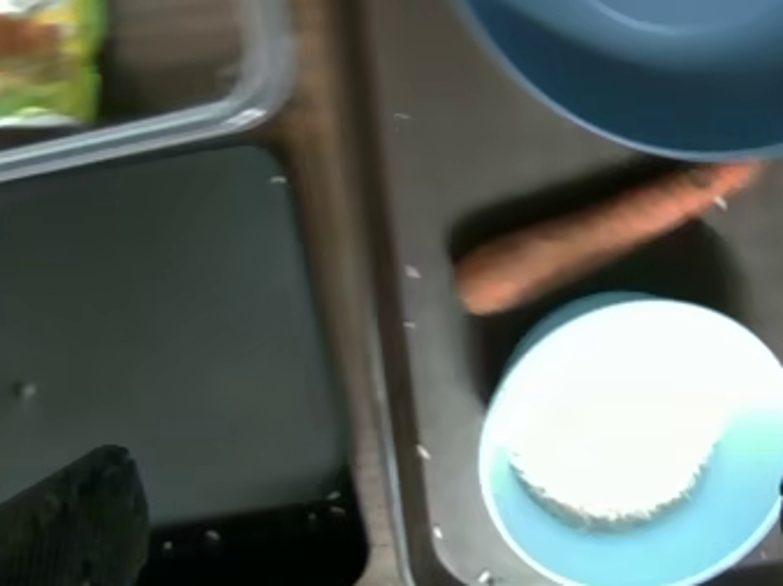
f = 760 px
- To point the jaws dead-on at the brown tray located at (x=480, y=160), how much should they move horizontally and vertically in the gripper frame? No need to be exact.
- right: 1 centimetre, down: 4 centimetres
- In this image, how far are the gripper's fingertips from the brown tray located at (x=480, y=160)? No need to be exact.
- 21 centimetres
